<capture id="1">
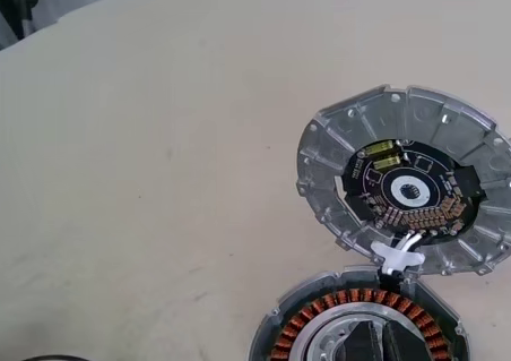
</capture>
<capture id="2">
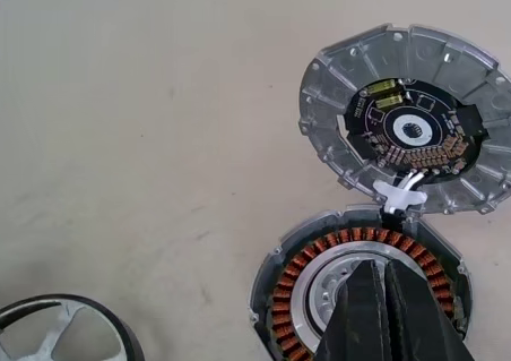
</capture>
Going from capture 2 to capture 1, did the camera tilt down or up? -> Up.
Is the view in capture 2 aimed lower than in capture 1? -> Yes.
